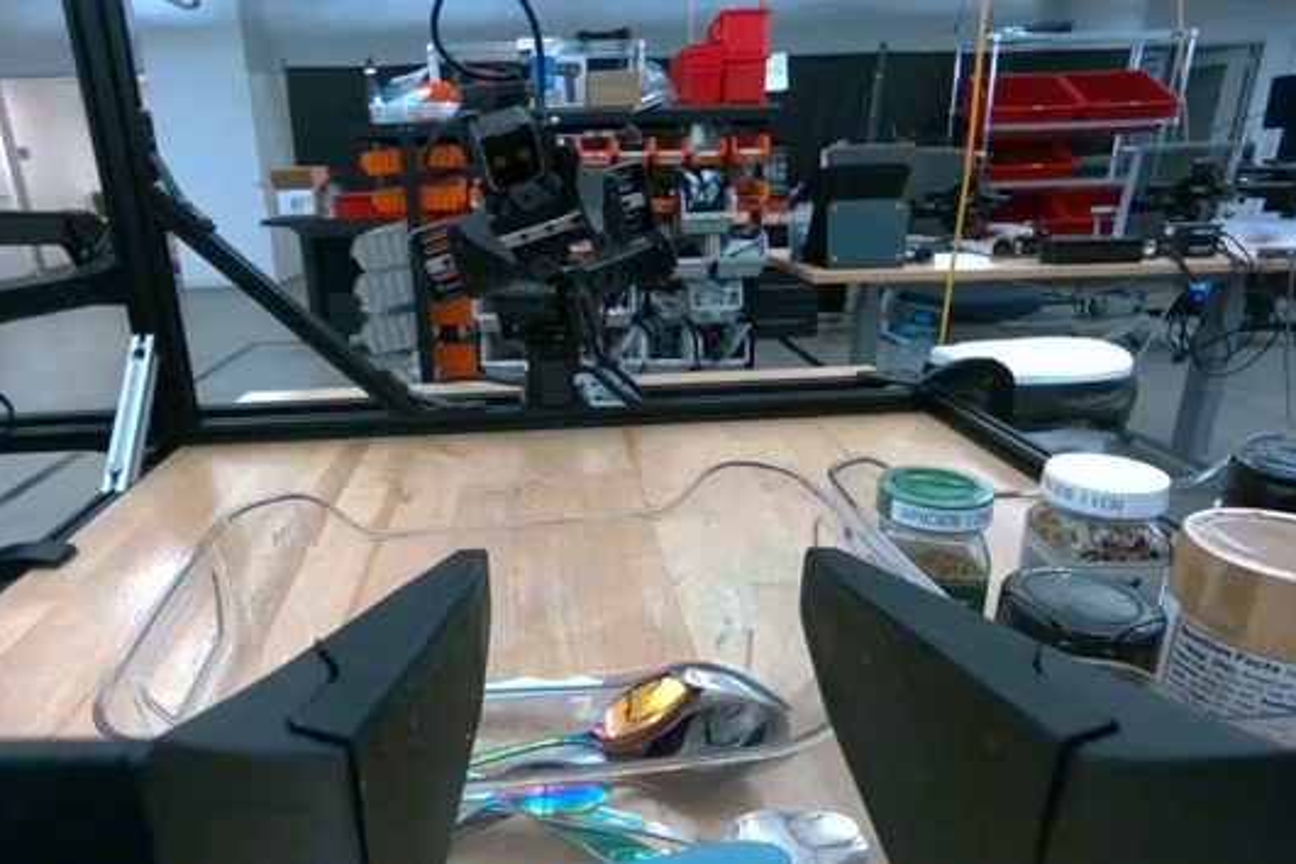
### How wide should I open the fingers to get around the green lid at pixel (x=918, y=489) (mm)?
Roughly 49 mm.

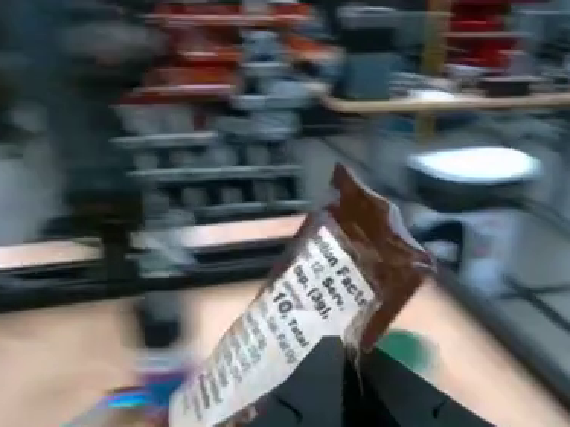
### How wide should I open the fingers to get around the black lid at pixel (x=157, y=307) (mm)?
Roughly 31 mm.

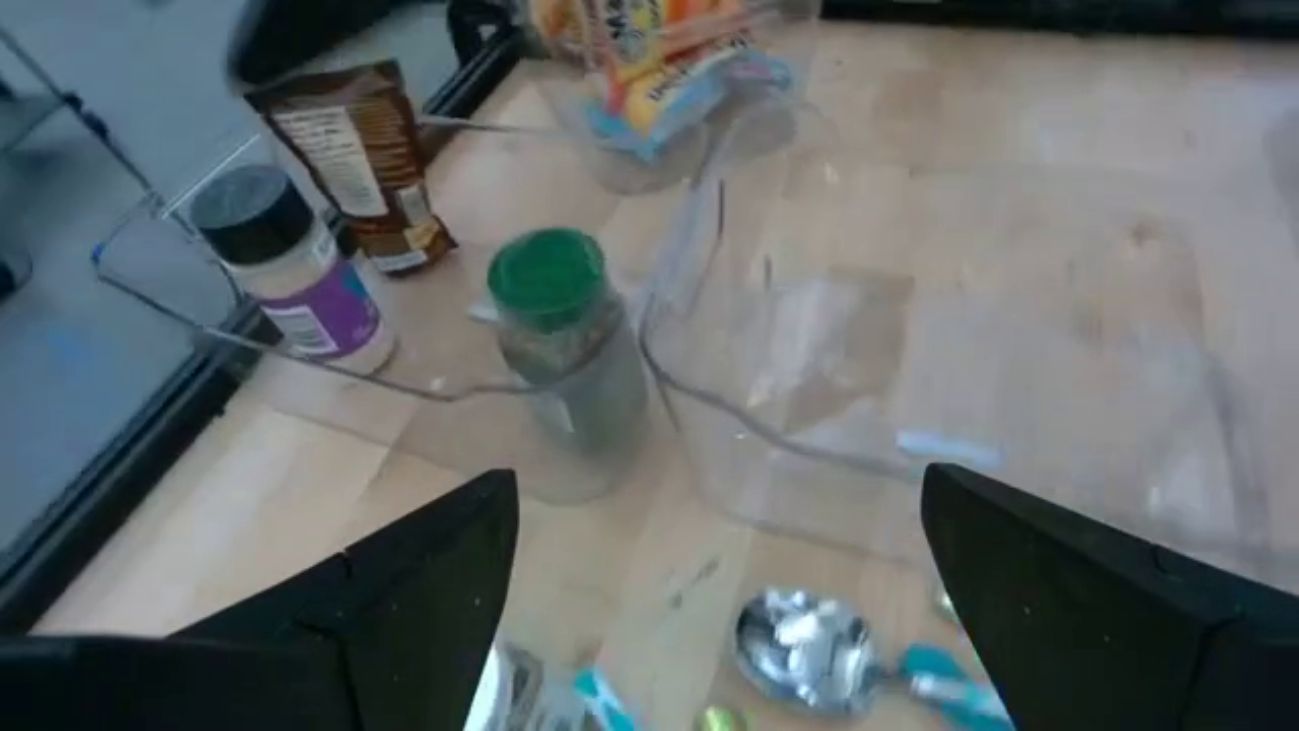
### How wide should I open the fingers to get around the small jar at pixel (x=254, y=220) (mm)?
Roughly 45 mm.

